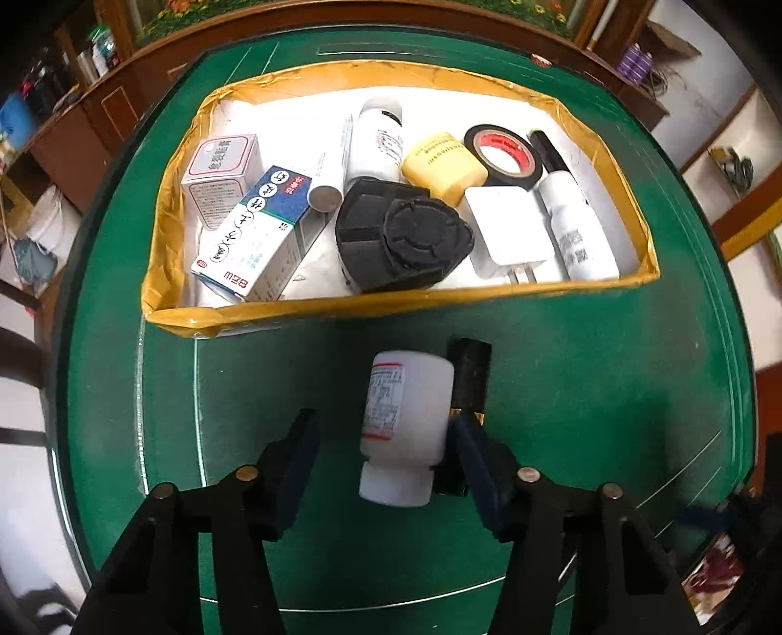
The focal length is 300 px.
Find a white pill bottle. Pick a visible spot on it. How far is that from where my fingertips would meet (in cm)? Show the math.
Where the fingertips would meet: at (386, 413), depth ≈ 13.1 cm
White pill bottle: at (406, 431), depth ≈ 10.6 cm
Forward = object depth − fingertip depth = 10.6 − 13.1 = -2.5 cm
Right of the fingertips ≈ 0.8 cm
Down from the fingertips ≈ 0.0 cm
Straight-line distance = √(forward² + right² + down²) = √((-2.5)² + 0.8² + 0.0²) = 2.6 cm
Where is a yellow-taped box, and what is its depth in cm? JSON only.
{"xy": [392, 307], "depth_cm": 11.6}
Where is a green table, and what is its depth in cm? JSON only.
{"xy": [587, 390], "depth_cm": 15.2}
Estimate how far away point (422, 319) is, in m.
0.154
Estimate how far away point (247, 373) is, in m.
0.139
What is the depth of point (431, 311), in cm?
15.5
